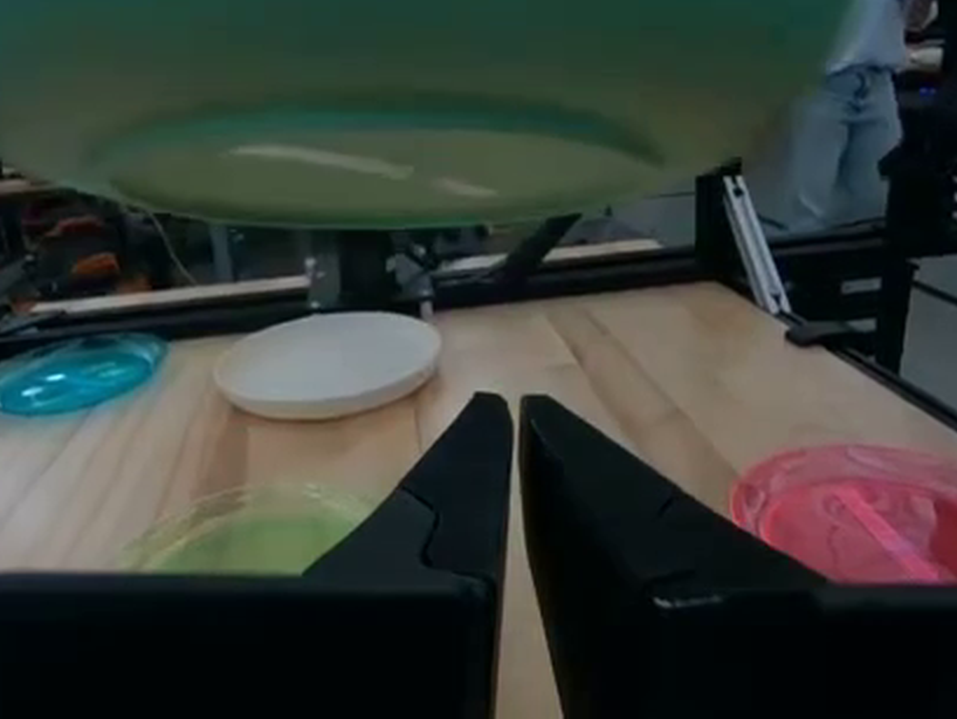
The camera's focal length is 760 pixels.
For the fingertips to be even with the lime plate at (253, 528), the arm must advance 26.6 centimetres.
To face the lime plate at (253, 528) head-on, the arm should shift in its camera frame down.
Relative to my fingers, the lime plate at (253, 528) is on my left.
